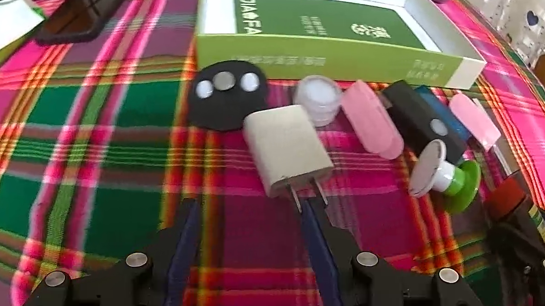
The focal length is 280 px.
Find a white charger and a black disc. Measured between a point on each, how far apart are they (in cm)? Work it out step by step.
White charger: at (286, 151), depth ≈ 12.9 cm
Black disc: at (226, 94), depth ≈ 15.2 cm
Offset in the image plane ≈ 4.1 cm
Depth offset = 15.2 - 12.9 = 2.3 cm
Straight-line distance = √(offset in the image plane² + depth offset²) = √(4.1² + 2.3²) = 4.7 cm
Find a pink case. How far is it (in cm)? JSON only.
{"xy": [373, 119], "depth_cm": 14.3}
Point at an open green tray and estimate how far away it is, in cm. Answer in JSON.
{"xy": [295, 59], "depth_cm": 17.1}
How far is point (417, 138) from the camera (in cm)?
14.6
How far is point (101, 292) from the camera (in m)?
0.060
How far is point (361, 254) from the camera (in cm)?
7.5
